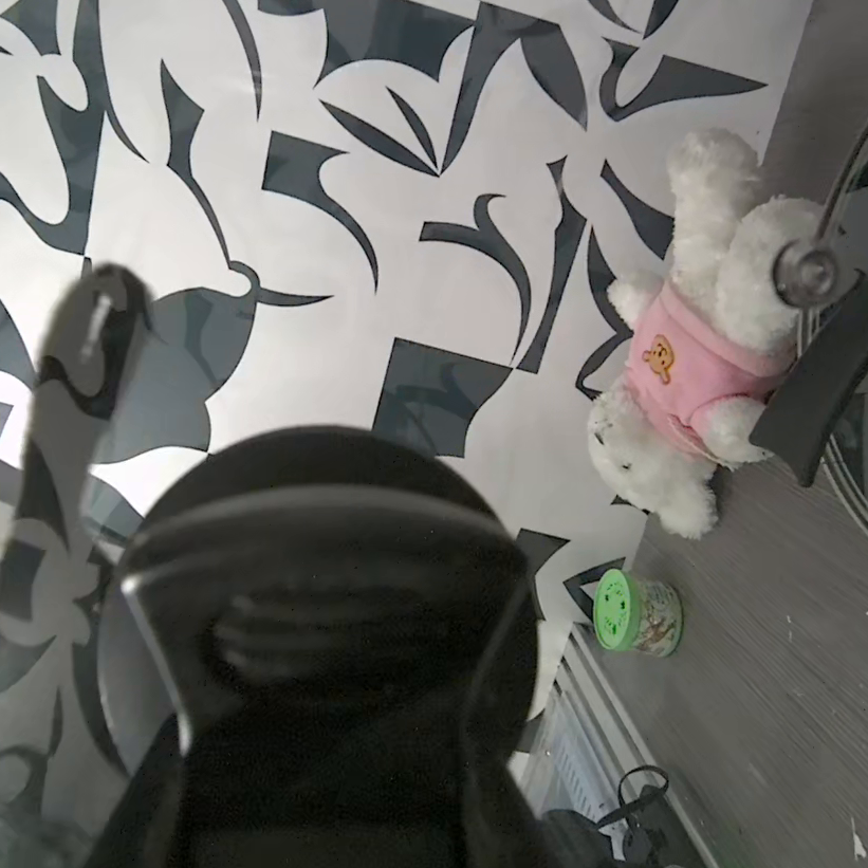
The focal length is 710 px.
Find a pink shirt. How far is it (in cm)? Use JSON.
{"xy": [686, 367], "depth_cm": 56.6}
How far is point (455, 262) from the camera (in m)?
0.737
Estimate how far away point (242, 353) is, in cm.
74.7
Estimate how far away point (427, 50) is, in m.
0.705
